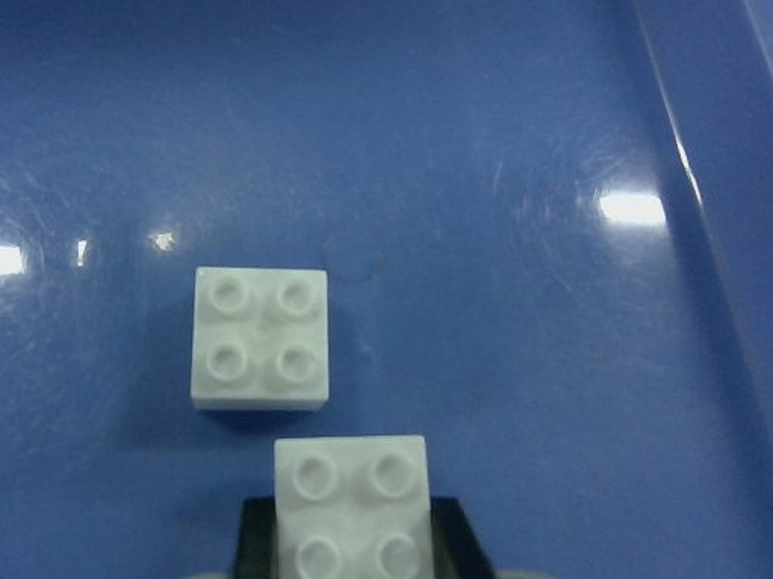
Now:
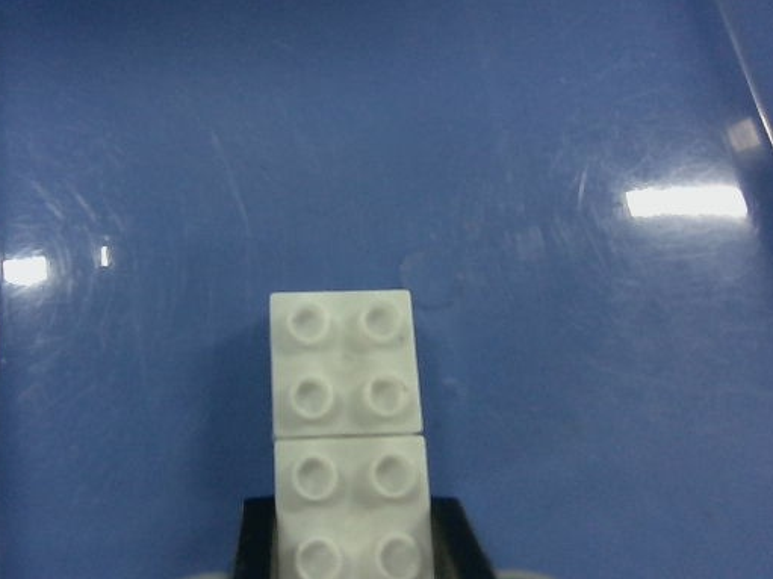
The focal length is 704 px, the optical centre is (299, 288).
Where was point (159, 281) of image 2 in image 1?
[97, 251]
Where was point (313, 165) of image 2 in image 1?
[247, 147]
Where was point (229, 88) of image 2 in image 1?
[171, 73]
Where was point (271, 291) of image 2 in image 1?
[198, 264]
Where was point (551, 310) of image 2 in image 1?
[462, 287]
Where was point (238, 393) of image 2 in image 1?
[166, 356]
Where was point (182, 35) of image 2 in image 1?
[129, 22]
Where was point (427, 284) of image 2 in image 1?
[348, 260]
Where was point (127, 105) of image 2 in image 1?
[75, 86]
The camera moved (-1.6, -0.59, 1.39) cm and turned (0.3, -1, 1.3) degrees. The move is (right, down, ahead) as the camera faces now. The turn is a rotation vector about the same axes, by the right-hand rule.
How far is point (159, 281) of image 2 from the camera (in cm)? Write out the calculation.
Match in image 1: (97, 251)
Lens distortion: small
Corrected for the turn = (97, 251) rotated by (-0.3, 1, -1.3) degrees = (110, 259)
Disparity in x = 110 − 159 = -49 px
Pixels from centre = 110 − 299 = -189 px
Depth = (focal length × move right − pixels from centre × move ahead) ÷ disparity = (704 × (-1.6) − (-189) × 1.39) ÷ (-49) = (-1126.4 − (-262.71)) ÷ (-49) = -863.69 ÷ (-49) = 17.6 cm
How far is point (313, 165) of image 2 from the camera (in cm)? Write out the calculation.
Match in image 1: (247, 147)
Lens distortion: small
Corrected for the turn = (247, 147) rotated by (-0.3, 1, -1.3) degrees = (256, 152)
Disparity in x = 256 − 313 = -57 px
Pixels from centre = 256 − 299 = -43 px
Depth = (focal length × move right − pixels from centre × move ahead) ÷ disparity = (704 × (-1.6) − (-43) × 1.39) ÷ (-57) = (-1126.4 − (-59.77)) ÷ (-57) = -1066.63 ÷ (-57) = 18.7 cm
